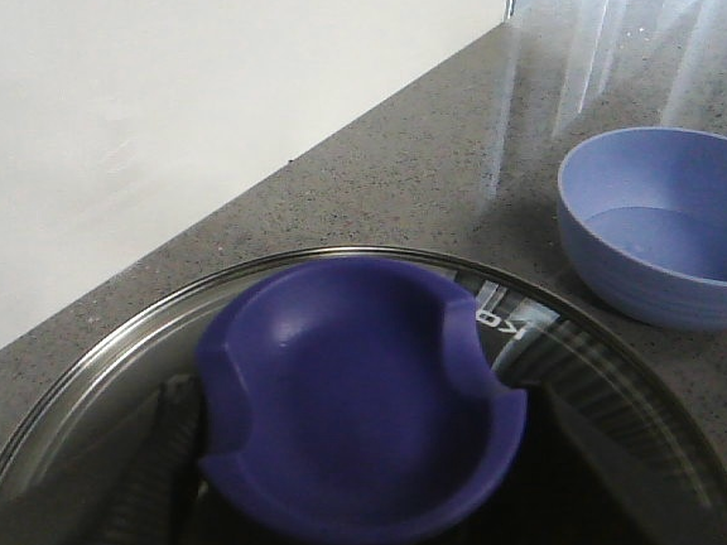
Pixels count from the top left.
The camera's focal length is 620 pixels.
How much distance separates the camera from the blue bowl seen at column 360, row 404, in centimetres? Leave out the unit.
Answer:
11.6
Is pixel column 711, row 138 or is pixel column 640, row 471 the farther one from the camera?
Answer:
pixel column 711, row 138
Depth to pixel column 148, row 268, please. Measure in centimetres. Leave out the unit.
Answer:
40.6
I'm wondering how far pixel column 711, row 138 is from the blue bowl seen at column 360, row 404. Measure in centimetres. Leave out the unit.
Answer:
38.4
does pixel column 515, row 231 sit closer to the lens than pixel column 140, row 543 does
Write 1 for yes and 0 for no.
Answer:
0
From this vantage point, how far off is pixel column 578, row 501, in centimetres? Leave out the unit.
Answer:
8.6
If you measured straight from pixel column 640, row 471 to pixel column 140, row 543 with a ruler, what would you get, in centimetres? Leave out the unit.
Answer:
6.7
Give me the depth of pixel column 630, row 486. Measure in centimetres. Leave out the unit.
Answer:
8.0
